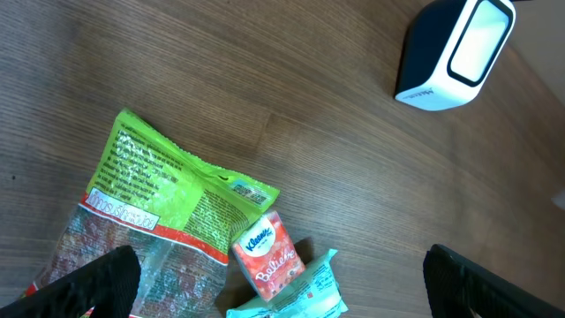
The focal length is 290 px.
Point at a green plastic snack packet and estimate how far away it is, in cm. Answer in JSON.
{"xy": [168, 204], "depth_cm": 20.9}
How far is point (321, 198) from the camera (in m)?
0.323
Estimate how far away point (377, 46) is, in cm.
34.3
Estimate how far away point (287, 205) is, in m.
0.302
